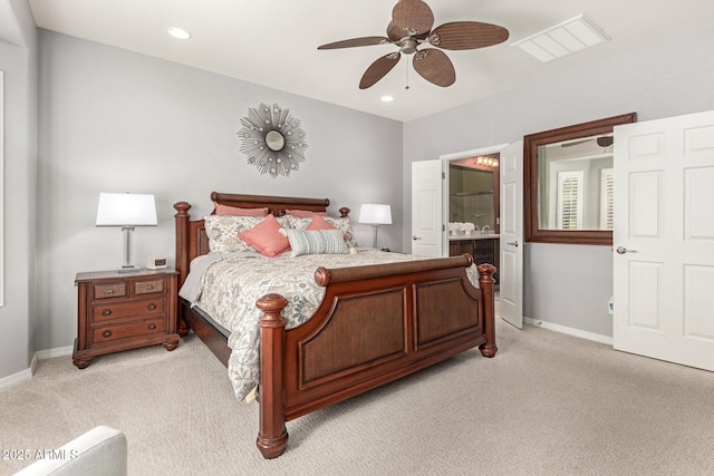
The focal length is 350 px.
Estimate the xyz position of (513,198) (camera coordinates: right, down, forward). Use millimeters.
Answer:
(1757, -438, 3967)

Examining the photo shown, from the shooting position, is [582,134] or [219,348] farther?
[582,134]

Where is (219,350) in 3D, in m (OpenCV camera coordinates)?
(-0.97, 0.80, 2.50)

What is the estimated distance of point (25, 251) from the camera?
100.0 inches

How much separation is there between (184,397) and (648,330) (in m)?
3.67

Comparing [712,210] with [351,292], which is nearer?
[351,292]

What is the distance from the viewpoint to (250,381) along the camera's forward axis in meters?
1.77

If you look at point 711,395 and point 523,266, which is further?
point 523,266

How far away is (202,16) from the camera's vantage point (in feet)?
8.79

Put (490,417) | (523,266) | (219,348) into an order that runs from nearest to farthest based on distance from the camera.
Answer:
(490,417), (219,348), (523,266)

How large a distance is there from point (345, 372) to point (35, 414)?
6.00 feet

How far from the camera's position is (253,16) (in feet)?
8.74

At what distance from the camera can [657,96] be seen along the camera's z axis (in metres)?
3.06

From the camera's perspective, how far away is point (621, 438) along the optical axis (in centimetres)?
185

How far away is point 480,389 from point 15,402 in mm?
2964

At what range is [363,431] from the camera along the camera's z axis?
1927 millimetres

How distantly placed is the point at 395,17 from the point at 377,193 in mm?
3253

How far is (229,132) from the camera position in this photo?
3.83 meters

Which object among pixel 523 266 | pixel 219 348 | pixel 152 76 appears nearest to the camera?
pixel 219 348

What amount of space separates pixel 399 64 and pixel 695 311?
3271mm

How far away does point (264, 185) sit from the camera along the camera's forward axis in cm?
410

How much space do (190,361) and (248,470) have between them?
1535 millimetres

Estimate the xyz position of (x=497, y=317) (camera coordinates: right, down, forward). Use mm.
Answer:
(1738, 983, 4395)
